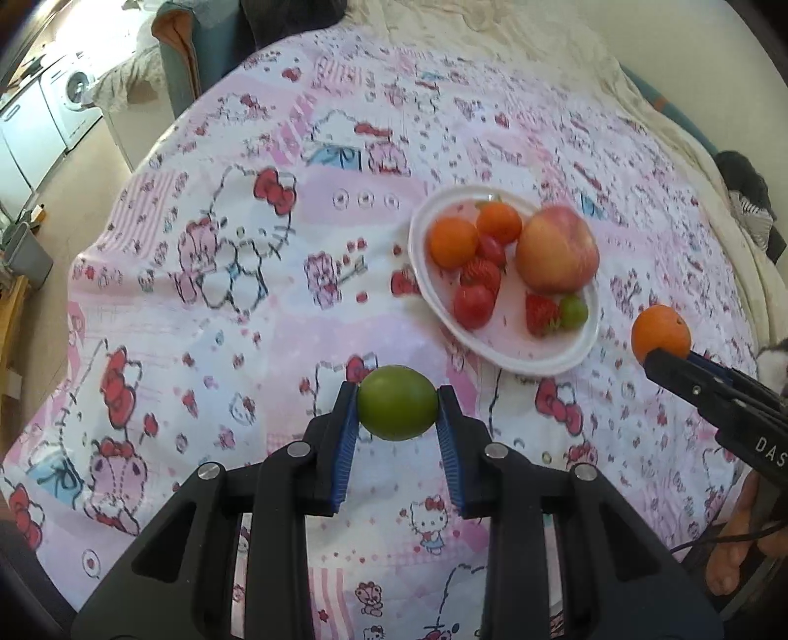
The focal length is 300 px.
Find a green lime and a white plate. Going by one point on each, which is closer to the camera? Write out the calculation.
Green lime: at (398, 400), depth ≈ 10.7 cm
White plate: at (505, 340), depth ≈ 23.6 cm
Compare the depths: 10.7 < 23.6
Closer to the camera: green lime
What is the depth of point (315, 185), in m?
0.242
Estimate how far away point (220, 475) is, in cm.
6.3
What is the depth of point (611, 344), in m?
0.244
